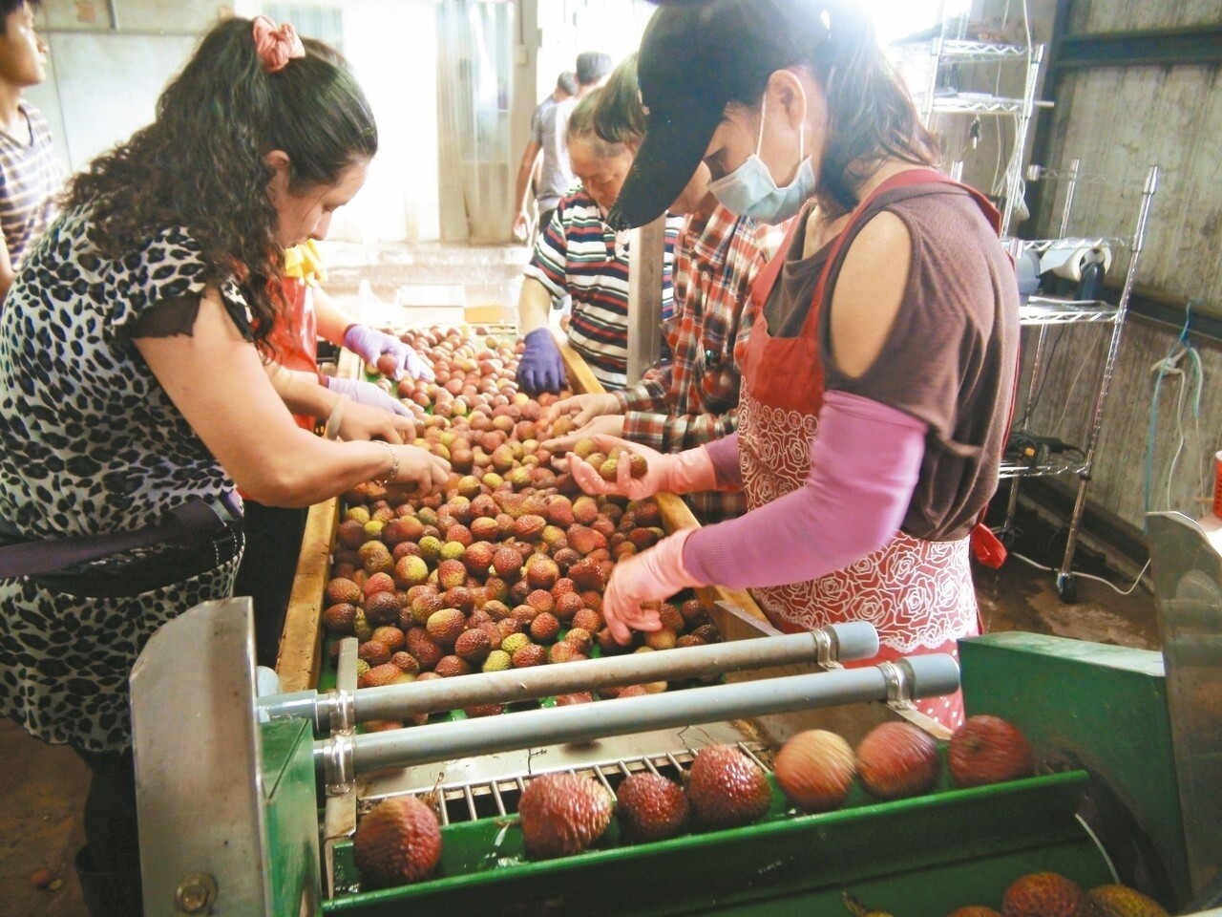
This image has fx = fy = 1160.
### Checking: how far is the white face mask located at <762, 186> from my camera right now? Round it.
Approximately 1.17 meters.

